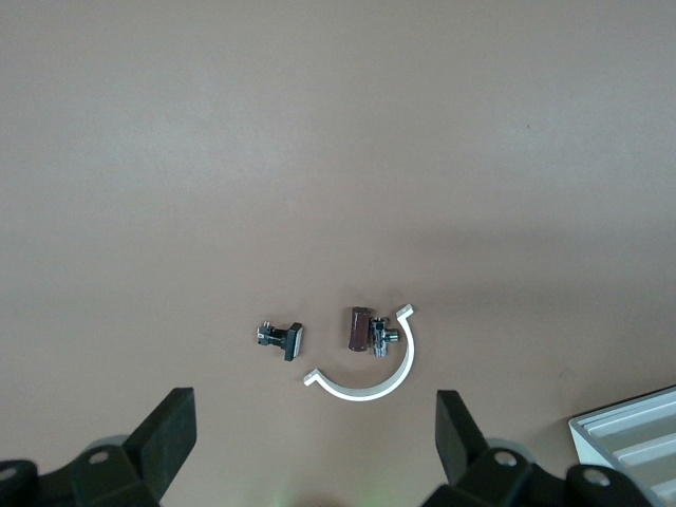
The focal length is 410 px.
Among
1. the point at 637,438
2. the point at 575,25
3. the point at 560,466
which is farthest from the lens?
the point at 560,466

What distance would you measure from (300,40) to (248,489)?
69.5cm

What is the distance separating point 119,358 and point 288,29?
0.545 m

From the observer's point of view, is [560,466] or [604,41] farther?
[560,466]

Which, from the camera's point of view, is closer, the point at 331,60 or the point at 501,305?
the point at 331,60

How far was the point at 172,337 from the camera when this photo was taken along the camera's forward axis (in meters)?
0.625

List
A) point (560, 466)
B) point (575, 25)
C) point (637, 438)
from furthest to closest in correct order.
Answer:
point (560, 466), point (637, 438), point (575, 25)

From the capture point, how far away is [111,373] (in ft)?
2.082

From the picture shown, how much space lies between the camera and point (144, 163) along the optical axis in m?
0.577

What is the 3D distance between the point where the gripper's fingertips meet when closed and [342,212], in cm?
44.7

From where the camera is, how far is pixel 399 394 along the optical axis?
2.115ft

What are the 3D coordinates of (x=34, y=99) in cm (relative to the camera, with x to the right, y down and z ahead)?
(-42.4, -21.8, 56.0)

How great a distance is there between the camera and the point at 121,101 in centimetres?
56.2

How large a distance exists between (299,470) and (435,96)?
2.014 feet

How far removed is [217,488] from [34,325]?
38.6cm

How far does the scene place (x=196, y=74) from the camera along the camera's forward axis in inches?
21.88

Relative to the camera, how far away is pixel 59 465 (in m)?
0.662

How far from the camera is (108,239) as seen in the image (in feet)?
1.958

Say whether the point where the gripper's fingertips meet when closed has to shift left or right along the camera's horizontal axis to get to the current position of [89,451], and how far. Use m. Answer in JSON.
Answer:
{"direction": "left", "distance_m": 0.058}

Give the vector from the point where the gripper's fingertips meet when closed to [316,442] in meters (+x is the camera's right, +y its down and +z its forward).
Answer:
(-0.030, 0.235, 0.494)

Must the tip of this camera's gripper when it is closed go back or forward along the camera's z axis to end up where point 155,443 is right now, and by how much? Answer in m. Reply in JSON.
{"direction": "back", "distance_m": 0.047}

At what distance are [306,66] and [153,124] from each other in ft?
0.747

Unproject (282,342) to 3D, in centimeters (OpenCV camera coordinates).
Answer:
(-8.7, 12.5, 60.7)

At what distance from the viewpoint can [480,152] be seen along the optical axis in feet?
1.895

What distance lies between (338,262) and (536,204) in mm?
299

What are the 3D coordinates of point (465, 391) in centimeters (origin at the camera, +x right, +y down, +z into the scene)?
(19.6, 21.1, 64.5)
